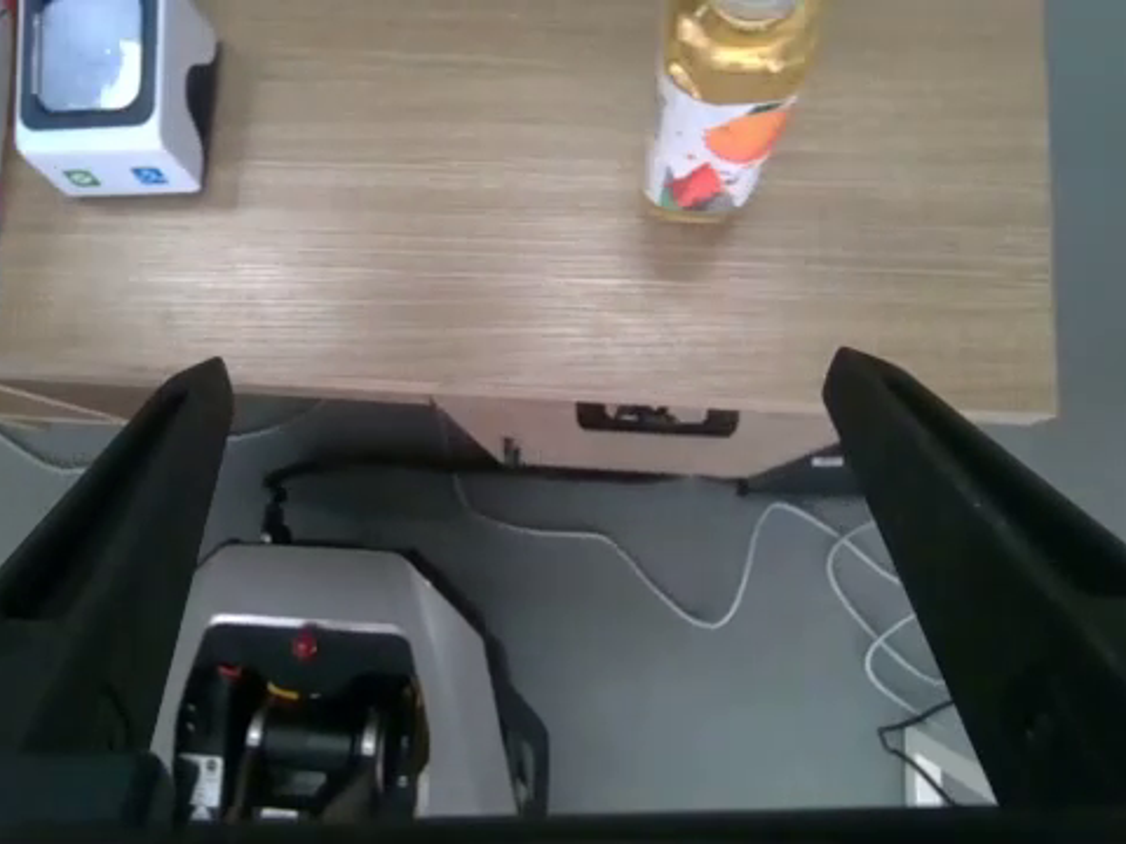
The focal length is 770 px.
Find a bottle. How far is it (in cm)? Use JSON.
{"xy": [740, 43], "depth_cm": 28.7}
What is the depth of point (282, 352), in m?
0.453
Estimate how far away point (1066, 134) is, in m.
1.153
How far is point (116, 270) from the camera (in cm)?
47.9
